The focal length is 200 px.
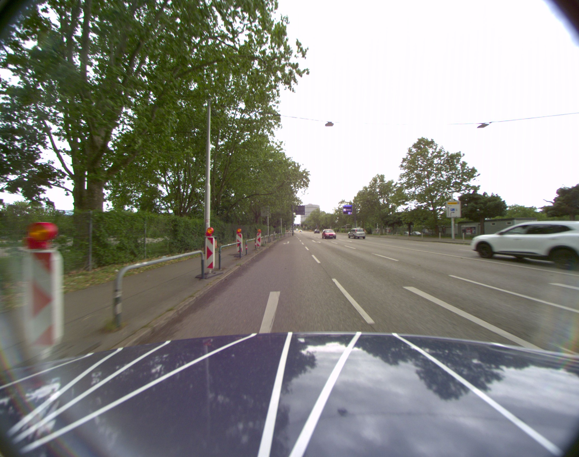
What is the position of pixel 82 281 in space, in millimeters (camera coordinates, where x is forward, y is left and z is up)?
(6187, 6326, -1528)

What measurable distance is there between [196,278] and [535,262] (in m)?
13.8

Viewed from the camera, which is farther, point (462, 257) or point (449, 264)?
point (462, 257)

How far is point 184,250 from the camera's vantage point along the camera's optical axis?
1225cm

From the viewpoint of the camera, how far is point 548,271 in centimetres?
702

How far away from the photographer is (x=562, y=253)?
676cm

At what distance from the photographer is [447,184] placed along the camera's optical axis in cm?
2580

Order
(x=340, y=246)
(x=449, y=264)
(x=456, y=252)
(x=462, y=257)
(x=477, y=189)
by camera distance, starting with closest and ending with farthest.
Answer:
1. (x=449, y=264)
2. (x=462, y=257)
3. (x=456, y=252)
4. (x=340, y=246)
5. (x=477, y=189)

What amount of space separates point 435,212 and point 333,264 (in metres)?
25.0

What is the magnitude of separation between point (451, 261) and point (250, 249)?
12.7 meters

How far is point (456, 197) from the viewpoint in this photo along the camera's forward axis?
27.0 meters

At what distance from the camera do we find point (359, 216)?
173 feet

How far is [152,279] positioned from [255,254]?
6886 mm

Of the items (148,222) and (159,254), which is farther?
(159,254)

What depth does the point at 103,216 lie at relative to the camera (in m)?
7.07

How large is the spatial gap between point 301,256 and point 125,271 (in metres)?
8.26

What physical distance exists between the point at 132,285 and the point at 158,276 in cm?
118

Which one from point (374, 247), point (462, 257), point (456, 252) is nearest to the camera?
point (462, 257)

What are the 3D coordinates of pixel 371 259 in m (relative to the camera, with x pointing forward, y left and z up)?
(10.13, -4.01, -1.44)

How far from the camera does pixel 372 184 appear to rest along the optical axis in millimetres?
44507

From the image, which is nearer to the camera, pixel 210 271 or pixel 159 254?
pixel 210 271

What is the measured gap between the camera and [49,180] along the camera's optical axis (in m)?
14.6

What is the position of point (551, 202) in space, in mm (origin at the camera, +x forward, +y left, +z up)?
(16335, -20947, 2273)
